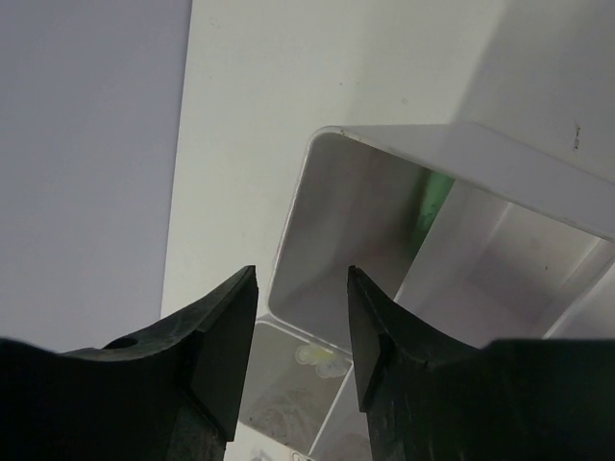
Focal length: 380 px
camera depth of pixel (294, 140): 0.325 metres
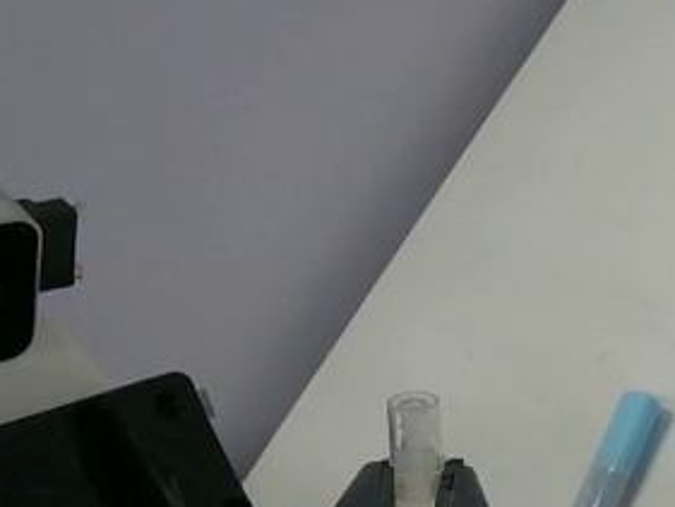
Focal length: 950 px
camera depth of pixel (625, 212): 0.604 metres
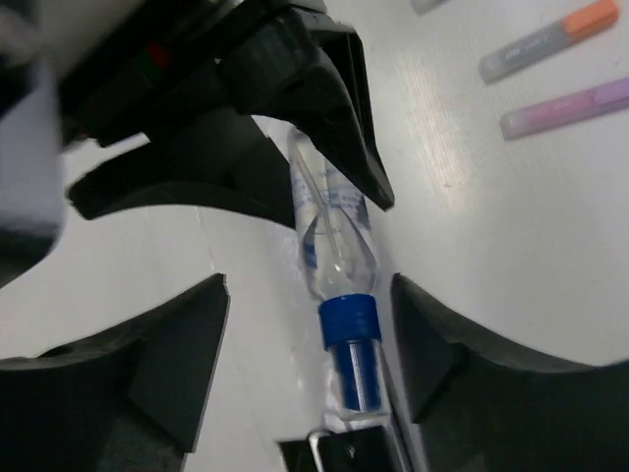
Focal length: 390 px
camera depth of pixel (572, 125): 0.347 metres
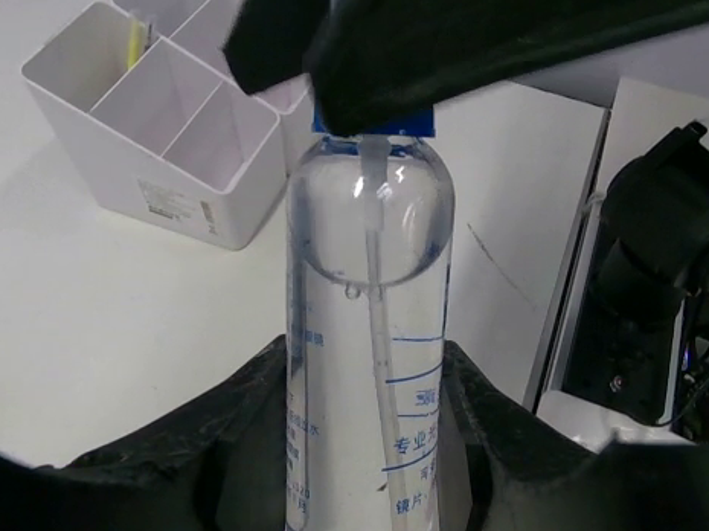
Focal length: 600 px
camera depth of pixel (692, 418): 0.407 metres
